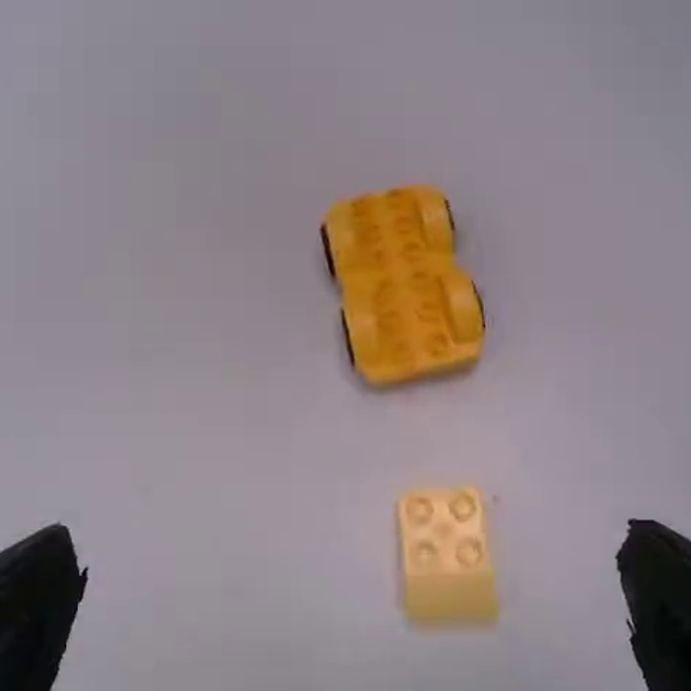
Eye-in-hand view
the block at 449,556 tip-to-tip length (centimeters) = 5.0
the block at 449,556 width (real) (centimeters) = 3.3
